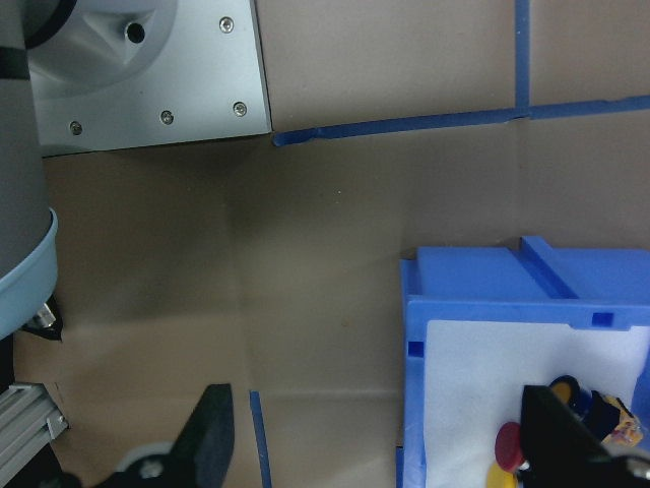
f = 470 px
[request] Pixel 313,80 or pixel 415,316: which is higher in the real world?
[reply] Pixel 415,316
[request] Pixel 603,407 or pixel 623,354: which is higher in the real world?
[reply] Pixel 603,407
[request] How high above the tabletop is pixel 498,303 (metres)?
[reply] 0.140 metres
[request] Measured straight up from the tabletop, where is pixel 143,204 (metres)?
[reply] 0.000 metres
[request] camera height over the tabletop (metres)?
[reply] 0.378 metres
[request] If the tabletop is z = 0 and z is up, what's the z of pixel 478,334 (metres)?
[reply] 0.028 metres
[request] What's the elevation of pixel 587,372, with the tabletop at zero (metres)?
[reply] 0.028 metres
